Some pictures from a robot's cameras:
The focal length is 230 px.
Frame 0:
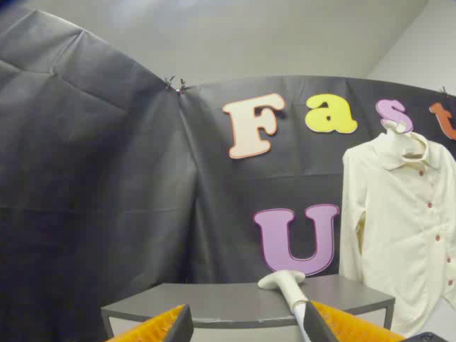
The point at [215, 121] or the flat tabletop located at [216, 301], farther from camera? The point at [215, 121]
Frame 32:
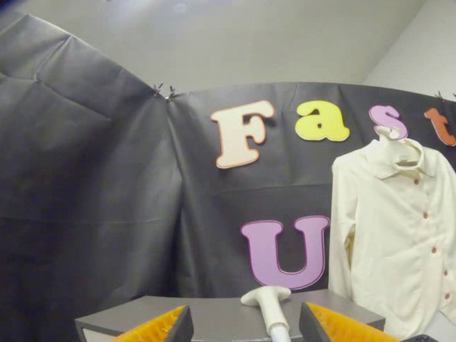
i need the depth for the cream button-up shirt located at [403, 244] 36.4 cm
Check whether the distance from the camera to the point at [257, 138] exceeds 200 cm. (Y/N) N
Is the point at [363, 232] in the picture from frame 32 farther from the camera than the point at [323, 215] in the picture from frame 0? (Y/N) N
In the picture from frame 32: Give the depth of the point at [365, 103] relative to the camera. 95.1 cm
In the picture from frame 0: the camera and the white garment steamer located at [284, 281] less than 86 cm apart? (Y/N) Y
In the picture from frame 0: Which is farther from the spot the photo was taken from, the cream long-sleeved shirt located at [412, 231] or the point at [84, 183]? The point at [84, 183]
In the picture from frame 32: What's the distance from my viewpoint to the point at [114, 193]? 61.6 cm
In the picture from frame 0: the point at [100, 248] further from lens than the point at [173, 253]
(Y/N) N
